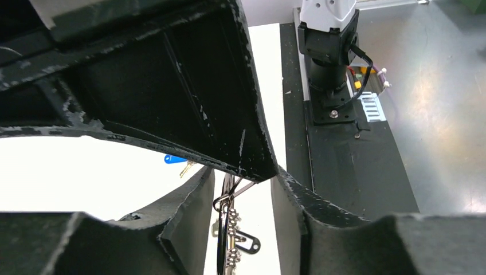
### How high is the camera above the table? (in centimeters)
Approximately 34.3 centimetres.

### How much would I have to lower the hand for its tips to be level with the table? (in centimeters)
Approximately 21.4 centimetres.

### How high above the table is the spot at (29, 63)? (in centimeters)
Approximately 31.3 centimetres.

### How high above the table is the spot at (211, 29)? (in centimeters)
Approximately 30.3 centimetres.

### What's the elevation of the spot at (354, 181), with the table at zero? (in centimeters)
Approximately 0.0 centimetres.

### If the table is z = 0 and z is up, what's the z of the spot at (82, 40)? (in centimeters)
Approximately 31.4 centimetres.

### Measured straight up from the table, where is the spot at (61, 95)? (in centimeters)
Approximately 30.2 centimetres.

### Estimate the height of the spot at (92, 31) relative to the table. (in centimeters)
Approximately 31.6 centimetres.

